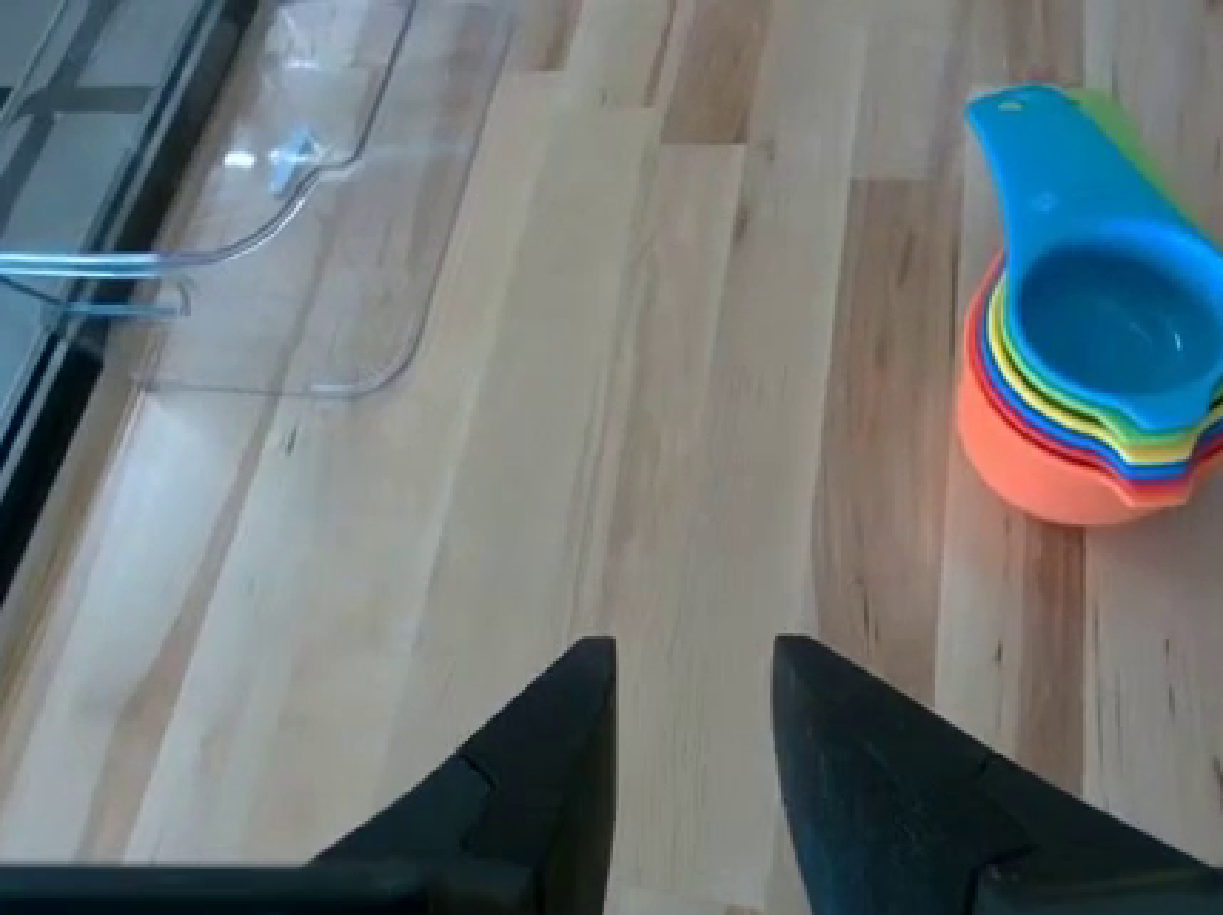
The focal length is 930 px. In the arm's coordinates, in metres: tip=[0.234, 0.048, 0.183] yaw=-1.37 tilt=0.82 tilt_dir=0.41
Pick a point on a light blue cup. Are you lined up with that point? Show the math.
Light blue cup: at (1133, 297)
Where the gripper would land if lowered straight down: (794, 852)
Offset right in the image ≈ 0.112 m
Offset up in the image ≈ 0.145 m
Image right, in the arm's axes = (cos(yaw), sin(yaw)) = (cos(-1.37), sin(-1.37)) = (0.199, -0.980)
Image up, in the arm's axes = (-sin(yaw), cos(yaw)) = (0.980, 0.199)
Move = offset right × image right + offset up × image up = 0.112 × (0.199, -0.980) + 0.145 × (0.980, 0.199) = (0.164, -0.081) m
Target = tip + move = (0.234, 0.048) + (0.164, -0.081) = (0.398, -0.033) m
Length of the move = √(0.164² + (-0.081)²) = 0.183 m
Lined up (within 0.02 m)? 0.183 ≥ 0.02, so no
